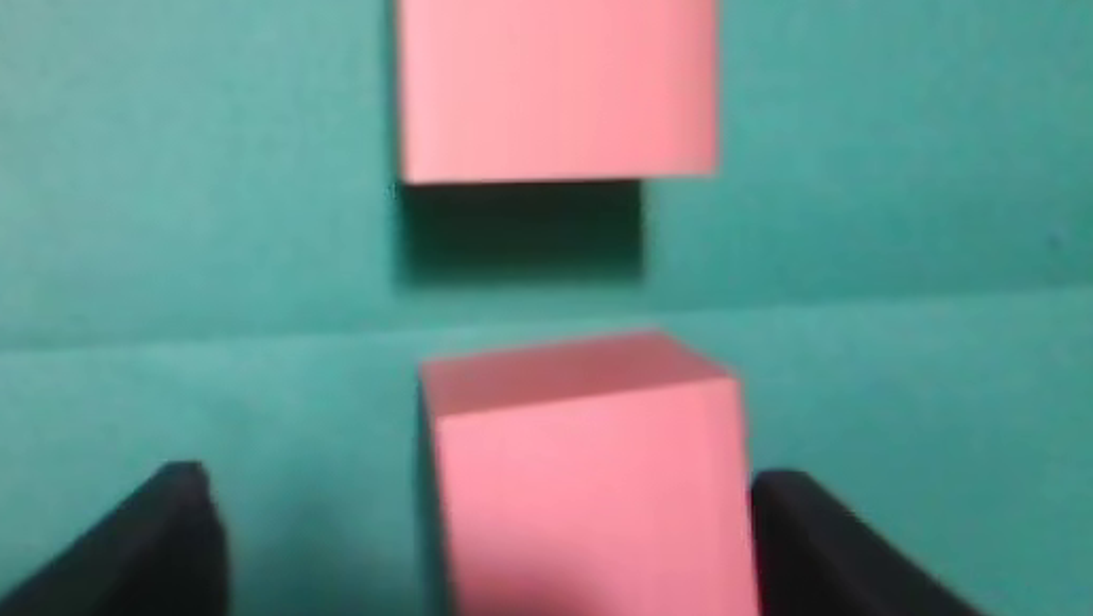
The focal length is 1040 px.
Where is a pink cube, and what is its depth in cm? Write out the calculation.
Location: (588, 457)
Endpoints: (447, 543), (748, 502)
Apparent size = √((748 − 447)² + (543 − 502)²) = 304 px
Real size ≈ 2.9 cm
Depth = focal length × real size / apparent size = 1040 × 2.9 / 304 = 9.9 cm
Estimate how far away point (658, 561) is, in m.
0.099
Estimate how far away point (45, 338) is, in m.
0.120
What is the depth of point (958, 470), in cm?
13.3
